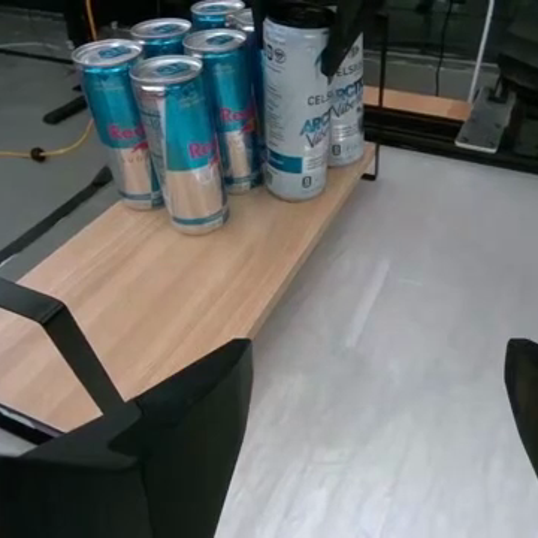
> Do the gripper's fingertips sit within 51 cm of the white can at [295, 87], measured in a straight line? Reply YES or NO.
YES
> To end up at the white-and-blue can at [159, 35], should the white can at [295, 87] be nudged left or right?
left
